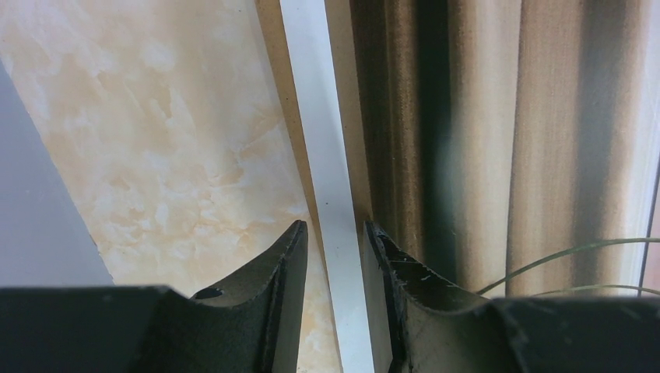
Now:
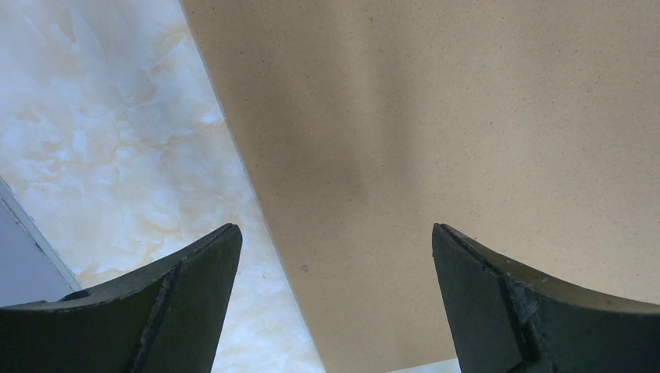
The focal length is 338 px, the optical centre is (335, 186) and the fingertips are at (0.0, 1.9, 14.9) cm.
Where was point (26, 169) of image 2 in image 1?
[112, 231]
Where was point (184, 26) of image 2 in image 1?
[280, 111]
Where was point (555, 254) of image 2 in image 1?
out of view
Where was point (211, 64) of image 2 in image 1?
[299, 156]
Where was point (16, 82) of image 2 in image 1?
[114, 151]
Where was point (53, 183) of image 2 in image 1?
[133, 248]
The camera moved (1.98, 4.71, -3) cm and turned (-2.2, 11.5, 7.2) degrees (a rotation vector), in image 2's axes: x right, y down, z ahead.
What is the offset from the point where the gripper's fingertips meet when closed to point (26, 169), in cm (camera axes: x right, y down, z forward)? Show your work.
Match in image 1: (112, 231)
Lens distortion: small
Corrected for the turn = (112, 231) rotated by (2.2, -11.5, -7.2) degrees = (9, 261)
Parallax in y = 261 − 169 = 92 px
Pixels from centre = 261 − 186 = 75 px
Depth = (focal length × move down − pixels from centre × move ahead) ÷ parallax = (338 × 4.71 − 75 × (-3)) ÷ 92 = (1591.98 − (-225)) ÷ 92 = 1816.98 ÷ 92 = 19.7 cm
Right of the camera ≈ -18.3 cm
Down from the camera ≈ -1.0 cm
From the fingertips = (right, down, depth) − fingertips = (-18.3, -1.0, 19.7) − (0.0, 1.9, 14.9) = (-18.3, -2.9, 4.8) cm
If I closed now, would that point be between the fingertips? no
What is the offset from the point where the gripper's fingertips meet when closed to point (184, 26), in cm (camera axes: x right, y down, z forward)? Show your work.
Match in image 1: (280, 111)
Lens distortion: small
Corrected for the turn = (280, 111) rotated by (2.2, -11.5, -7.2) degrees = (196, 105)
Parallax in y = 105 − 26 = 79 px
Pixels from centre = 105 − 186 = -81 px
Depth = (focal length × move down − pixels from centre × move ahead) ÷ parallax = (338 × 4.71 − (-81) × (-3)) ÷ 79 = (1591.98 − 243) ÷ 79 = 1348.98 ÷ 79 = 17.1 cm
Right of the camera = (x − centre x) × depth ÷ focal length = (184 − 335) × 17.1 ÷ 338 = -7.6 cm
Down from the camera = (y − centre y) × depth ÷ focal length = (26 − 186) × 17.1 ÷ 338 = -8.1 cm
From the fingertips = (right, down, depth) − fingertips = (-7.6, -8.1, 17.1) − (0.0, 1.9, 14.9) = (-7.6, -10.0, 2.2) cm
If I closed now, would that point be between the fingertips? no
